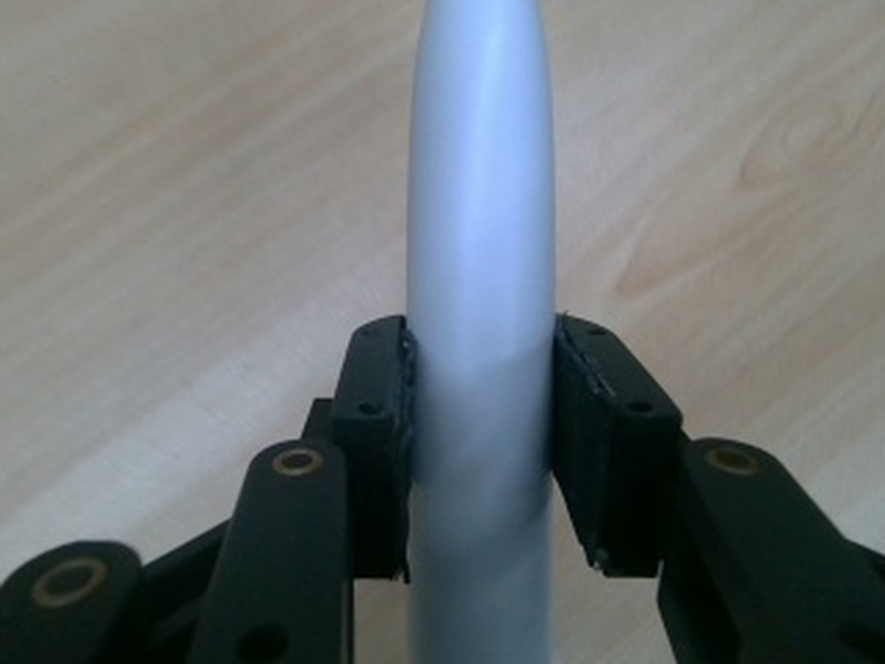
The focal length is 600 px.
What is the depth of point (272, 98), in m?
0.20
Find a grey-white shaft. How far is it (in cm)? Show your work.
Pixel: (482, 125)
Opposite edges: (413, 332), (548, 332)
Size in the image = 548 - 413 = 135 px
True size ≈ 2.1 cm
Depth = focal length × true size / size in the image = 600 × 2.1 / 135 = 9.3 cm
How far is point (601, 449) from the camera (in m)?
0.08
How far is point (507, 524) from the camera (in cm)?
9.2
